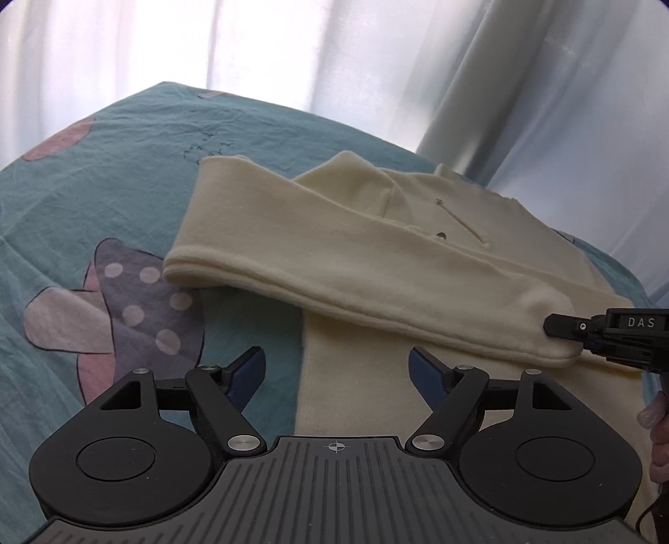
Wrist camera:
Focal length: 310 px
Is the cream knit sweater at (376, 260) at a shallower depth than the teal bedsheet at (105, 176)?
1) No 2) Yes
2)
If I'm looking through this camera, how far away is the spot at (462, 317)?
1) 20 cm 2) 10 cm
1)
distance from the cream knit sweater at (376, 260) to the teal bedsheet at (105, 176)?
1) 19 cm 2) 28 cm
2)
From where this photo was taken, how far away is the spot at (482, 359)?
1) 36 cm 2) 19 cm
2)
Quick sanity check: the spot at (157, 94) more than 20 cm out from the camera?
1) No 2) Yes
2)
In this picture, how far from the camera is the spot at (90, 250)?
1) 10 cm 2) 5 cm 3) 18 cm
3)
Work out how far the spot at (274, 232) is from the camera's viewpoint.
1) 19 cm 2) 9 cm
1)
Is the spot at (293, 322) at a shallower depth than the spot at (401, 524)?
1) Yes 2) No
2)
